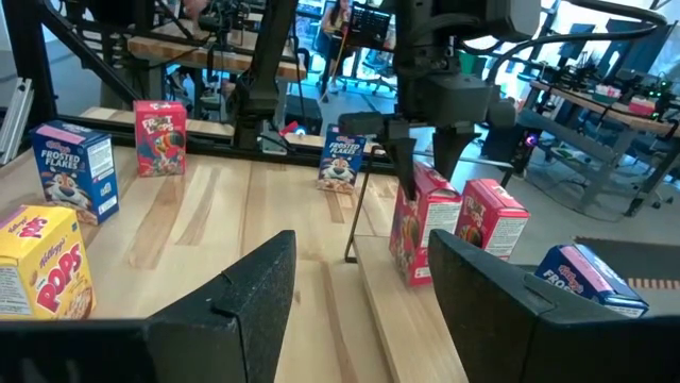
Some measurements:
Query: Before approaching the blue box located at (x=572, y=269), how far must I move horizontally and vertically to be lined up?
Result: Right: 7.7 inches, down: 4.7 inches
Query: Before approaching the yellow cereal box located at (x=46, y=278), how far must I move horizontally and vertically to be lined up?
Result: Left: 9.7 inches, down: 4.3 inches
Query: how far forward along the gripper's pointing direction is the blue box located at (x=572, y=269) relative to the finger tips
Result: 6.5 inches
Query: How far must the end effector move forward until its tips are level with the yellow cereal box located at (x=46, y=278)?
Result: 5.4 inches
